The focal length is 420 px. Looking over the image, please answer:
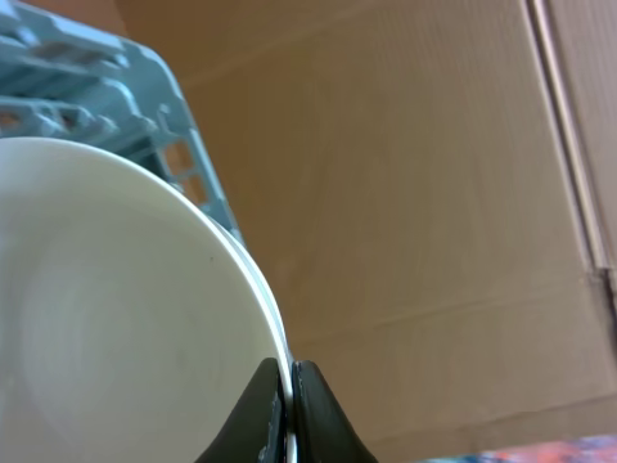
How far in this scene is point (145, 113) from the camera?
360 millimetres

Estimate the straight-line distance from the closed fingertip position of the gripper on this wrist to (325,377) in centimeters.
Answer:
52.5

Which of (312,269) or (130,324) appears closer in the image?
(130,324)

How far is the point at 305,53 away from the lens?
50.0 centimetres

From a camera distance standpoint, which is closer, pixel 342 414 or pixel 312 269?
pixel 342 414

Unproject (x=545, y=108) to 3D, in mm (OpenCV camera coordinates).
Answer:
(266, -138, 478)

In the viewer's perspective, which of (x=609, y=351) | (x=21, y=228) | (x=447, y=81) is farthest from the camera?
(x=609, y=351)

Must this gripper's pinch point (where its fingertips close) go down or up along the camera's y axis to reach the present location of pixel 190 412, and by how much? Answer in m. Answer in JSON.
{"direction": "down", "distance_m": 0.024}

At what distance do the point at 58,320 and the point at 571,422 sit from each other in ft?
2.072

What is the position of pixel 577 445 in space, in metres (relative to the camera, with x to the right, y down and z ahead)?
(0.353, 0.281, 0.562)

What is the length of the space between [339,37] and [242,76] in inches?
5.01

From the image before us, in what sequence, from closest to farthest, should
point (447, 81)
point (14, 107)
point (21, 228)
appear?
1. point (21, 228)
2. point (14, 107)
3. point (447, 81)

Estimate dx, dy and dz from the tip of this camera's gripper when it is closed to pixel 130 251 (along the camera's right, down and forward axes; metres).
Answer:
(-0.052, -0.028, 0.036)

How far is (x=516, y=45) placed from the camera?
1.539 ft

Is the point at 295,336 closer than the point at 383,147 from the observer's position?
No

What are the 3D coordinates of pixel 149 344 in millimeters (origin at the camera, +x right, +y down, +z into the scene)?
(-53, 37, 136)

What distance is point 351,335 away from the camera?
571 millimetres

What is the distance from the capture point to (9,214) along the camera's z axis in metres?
0.122

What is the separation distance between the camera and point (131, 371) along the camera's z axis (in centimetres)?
13.7

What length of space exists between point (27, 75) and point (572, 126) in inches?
20.73

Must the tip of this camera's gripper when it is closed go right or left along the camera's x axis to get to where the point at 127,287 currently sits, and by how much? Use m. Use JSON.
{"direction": "left", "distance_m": 0.054}

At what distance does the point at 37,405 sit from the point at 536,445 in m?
0.628

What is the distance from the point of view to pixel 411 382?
573 mm

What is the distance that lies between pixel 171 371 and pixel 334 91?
1.425 feet

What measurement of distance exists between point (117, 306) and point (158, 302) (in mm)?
15

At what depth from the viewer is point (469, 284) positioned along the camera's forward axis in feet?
1.747

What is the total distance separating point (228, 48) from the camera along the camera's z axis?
1.674 ft
